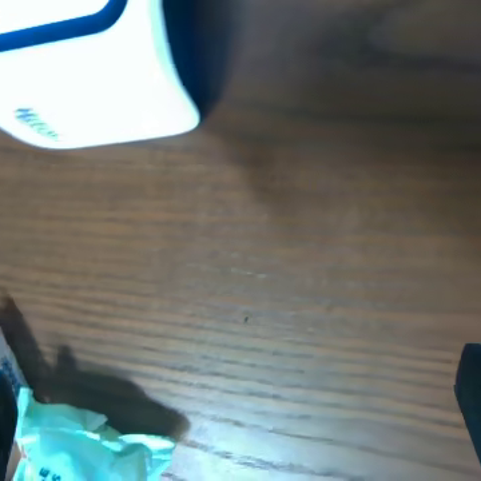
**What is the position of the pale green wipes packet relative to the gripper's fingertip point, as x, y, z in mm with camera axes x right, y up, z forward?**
(-63, -57, 92)

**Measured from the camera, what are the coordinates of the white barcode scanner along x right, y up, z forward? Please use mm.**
(-57, 59, 154)

